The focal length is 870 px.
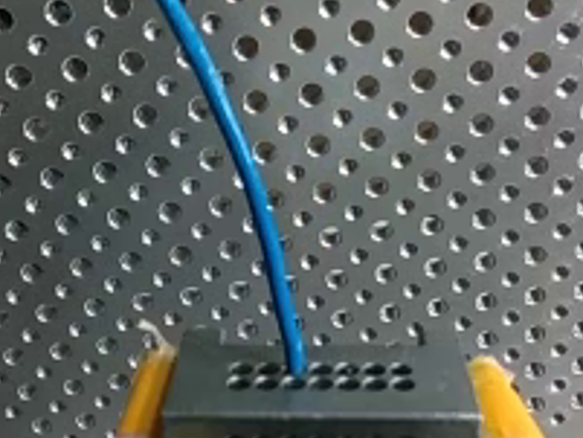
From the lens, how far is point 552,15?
292 millimetres

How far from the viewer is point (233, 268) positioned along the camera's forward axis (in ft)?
1.135

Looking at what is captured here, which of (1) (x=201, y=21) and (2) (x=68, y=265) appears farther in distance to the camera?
(2) (x=68, y=265)

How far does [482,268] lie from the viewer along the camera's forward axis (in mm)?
348

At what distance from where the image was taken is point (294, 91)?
309mm

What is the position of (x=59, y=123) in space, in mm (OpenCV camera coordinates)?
(-82, -34, 311)

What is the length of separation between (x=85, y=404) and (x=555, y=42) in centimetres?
24.3

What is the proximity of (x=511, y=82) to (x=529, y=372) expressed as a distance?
0.452 ft

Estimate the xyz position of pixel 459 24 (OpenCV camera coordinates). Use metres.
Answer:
(0.056, -0.065, 0.294)

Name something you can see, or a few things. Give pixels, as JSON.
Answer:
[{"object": "blue cable", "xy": [230, 126]}]

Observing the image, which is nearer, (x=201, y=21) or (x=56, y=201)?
(x=201, y=21)

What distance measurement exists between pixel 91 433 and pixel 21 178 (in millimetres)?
130

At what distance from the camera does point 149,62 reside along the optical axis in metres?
0.301

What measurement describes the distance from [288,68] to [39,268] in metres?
0.129

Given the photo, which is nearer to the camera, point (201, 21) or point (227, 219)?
point (201, 21)

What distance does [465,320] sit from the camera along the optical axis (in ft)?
1.193

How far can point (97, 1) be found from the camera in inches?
11.37

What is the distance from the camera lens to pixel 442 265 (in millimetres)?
349
